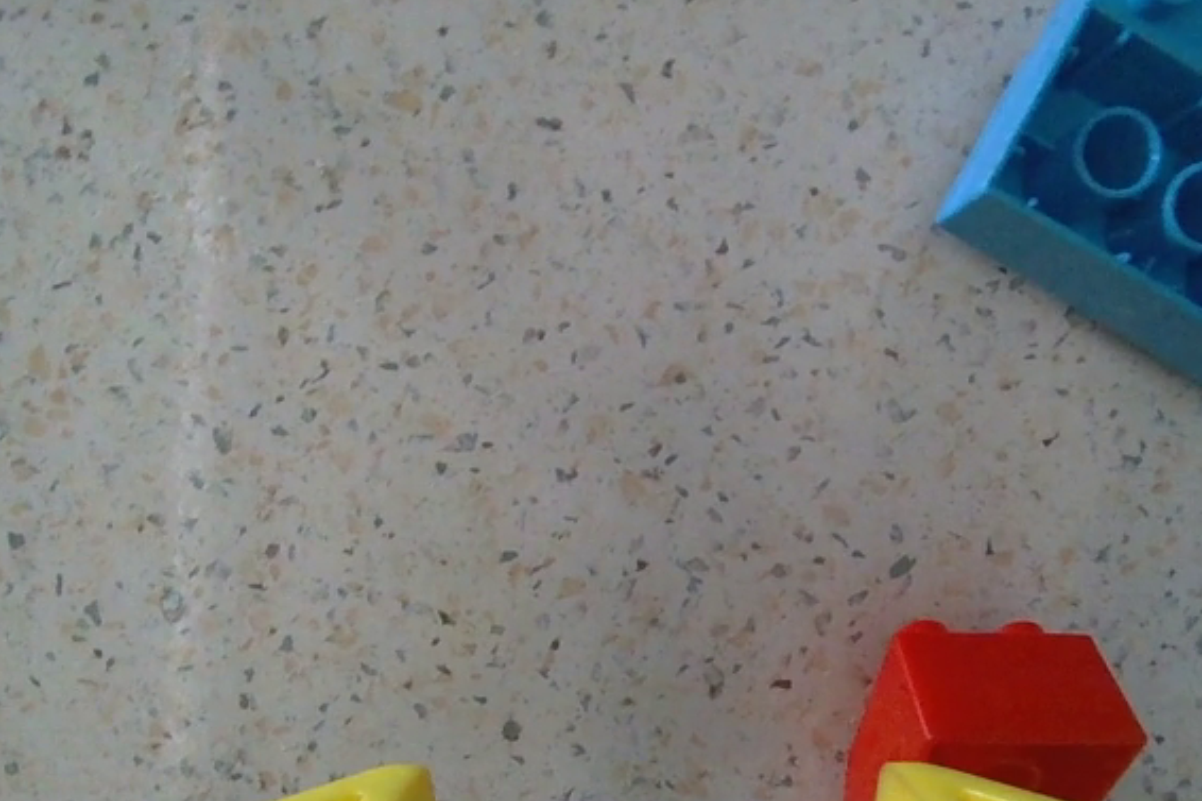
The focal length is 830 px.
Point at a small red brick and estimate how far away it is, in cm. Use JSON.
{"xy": [1001, 712], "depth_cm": 11.7}
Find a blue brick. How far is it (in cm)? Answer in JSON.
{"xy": [1171, 215], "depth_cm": 12.1}
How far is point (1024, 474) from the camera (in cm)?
14.6
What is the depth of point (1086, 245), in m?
0.12
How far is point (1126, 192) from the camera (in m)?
0.12
